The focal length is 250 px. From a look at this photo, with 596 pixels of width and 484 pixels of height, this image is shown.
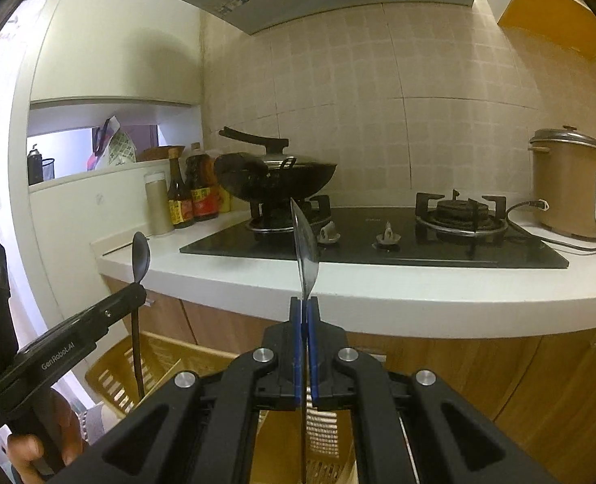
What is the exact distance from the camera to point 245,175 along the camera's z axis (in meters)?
0.483

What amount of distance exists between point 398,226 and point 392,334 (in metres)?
0.284

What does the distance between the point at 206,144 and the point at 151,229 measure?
0.464 m

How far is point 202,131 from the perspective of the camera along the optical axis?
3.117 ft

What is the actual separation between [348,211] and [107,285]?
29.73 inches

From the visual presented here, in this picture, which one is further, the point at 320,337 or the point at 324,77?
the point at 324,77

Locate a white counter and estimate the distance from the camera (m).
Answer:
(385,295), 0.252 m

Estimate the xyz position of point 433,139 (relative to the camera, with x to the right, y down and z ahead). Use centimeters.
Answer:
(42.2, -32.4, 65.3)

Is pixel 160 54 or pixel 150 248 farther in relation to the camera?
pixel 160 54

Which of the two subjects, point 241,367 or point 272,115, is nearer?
point 241,367

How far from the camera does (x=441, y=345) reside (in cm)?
24.9

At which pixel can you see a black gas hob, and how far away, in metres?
(385, 246), 0.376 metres

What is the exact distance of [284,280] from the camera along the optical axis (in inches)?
12.49

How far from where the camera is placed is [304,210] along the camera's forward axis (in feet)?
1.951

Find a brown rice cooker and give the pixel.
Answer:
[567,189]

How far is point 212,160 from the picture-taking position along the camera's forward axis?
0.880m

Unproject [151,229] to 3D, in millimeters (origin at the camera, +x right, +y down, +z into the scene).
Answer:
(-499, -45, 742)

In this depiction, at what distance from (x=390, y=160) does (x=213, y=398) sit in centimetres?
80.4

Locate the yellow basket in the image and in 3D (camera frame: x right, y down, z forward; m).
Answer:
(115, 380), at (-0.143, 0.106, 0.132)

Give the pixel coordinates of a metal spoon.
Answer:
(305,242)

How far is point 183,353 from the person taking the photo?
154 mm

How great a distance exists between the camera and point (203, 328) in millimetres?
428

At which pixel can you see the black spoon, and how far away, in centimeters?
(140,258), 16.5 centimeters
